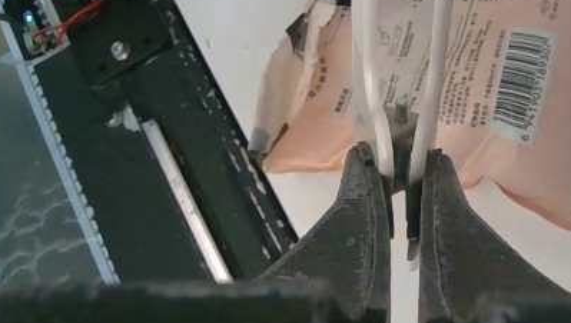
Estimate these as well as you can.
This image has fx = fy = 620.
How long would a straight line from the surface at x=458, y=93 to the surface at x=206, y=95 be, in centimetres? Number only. 19.6
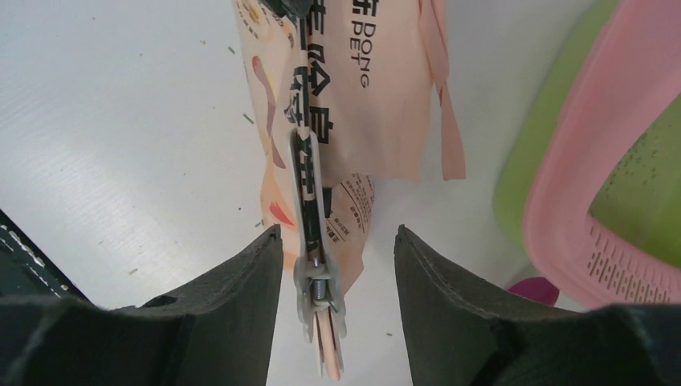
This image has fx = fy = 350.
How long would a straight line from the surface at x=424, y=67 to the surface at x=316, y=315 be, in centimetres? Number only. 14.8
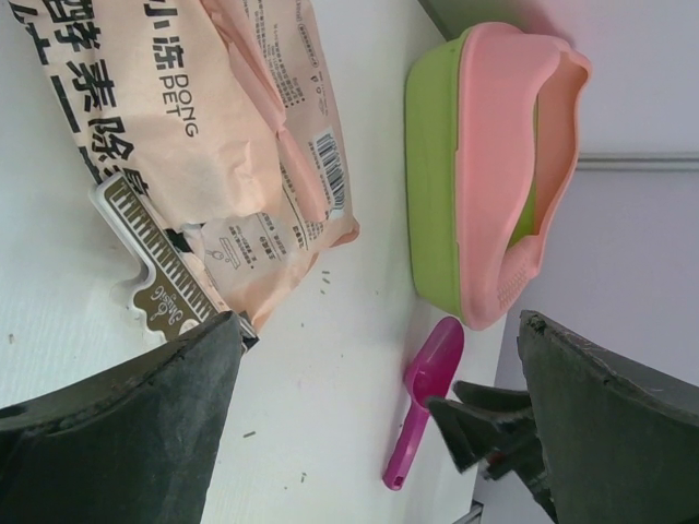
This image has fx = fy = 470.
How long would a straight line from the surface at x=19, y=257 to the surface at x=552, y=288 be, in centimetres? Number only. 89.8
